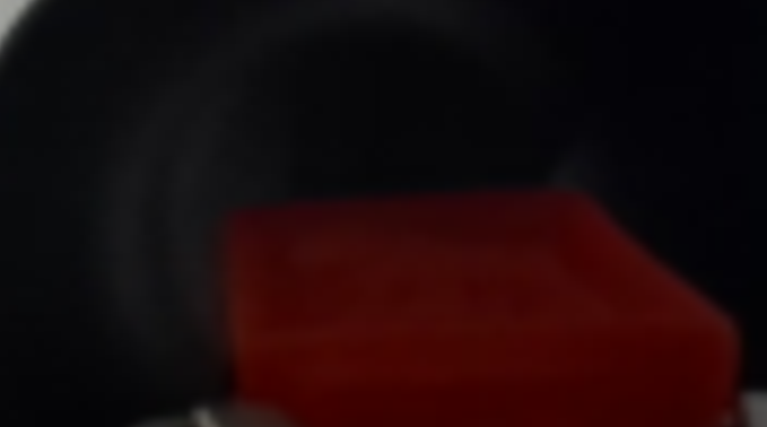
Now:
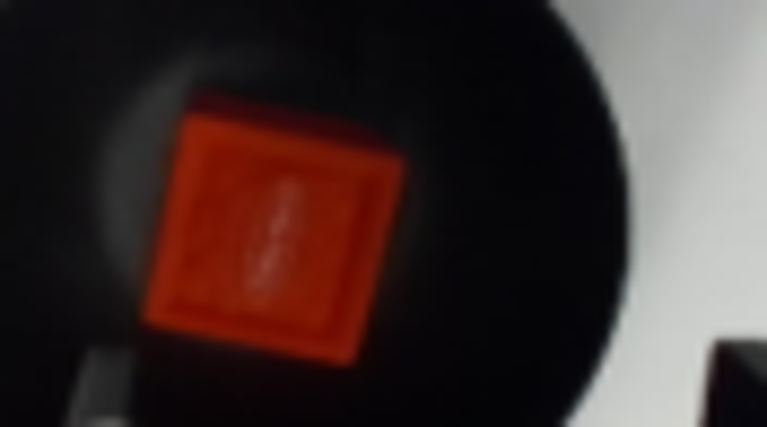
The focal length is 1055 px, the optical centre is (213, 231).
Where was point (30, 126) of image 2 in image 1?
[81, 143]
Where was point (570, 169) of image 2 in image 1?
out of view
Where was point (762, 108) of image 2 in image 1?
out of view
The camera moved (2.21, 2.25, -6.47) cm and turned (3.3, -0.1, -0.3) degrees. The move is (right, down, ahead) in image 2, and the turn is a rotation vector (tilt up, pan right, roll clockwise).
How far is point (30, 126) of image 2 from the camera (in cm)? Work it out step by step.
In image 1: (81, 143)
Lens distortion: small
Without the rotation = (81, 143) rotated by (-3.3, 0.1, 0.3) degrees = (84, 203)
Disparity in y = 203 − 126 = 77 px
Pixels from centre = 203 − 231 = -28 px
Depth = (focal length × move down − pixels from centre × move ahead) / disparity = (1055 × 2.25 − (-28) × (-6.47)) / 77 = (2373.75 − 181.16) / 77 = 2192.59 / 77 = 28.5 cm
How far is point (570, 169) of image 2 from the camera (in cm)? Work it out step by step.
In image 1: out of view, so can't triangulate
Depth ≈ 26.5 cm
